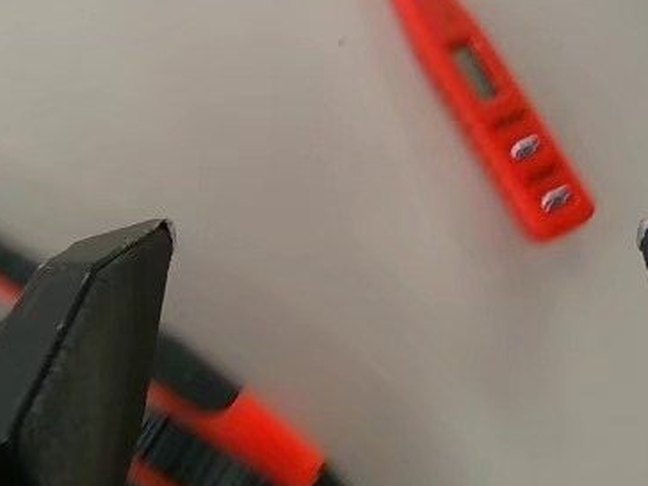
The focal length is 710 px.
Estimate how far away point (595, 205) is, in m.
0.172
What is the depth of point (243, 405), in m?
0.143
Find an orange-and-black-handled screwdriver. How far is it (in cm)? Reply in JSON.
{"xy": [540, 187], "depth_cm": 16.0}
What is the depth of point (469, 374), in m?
0.156
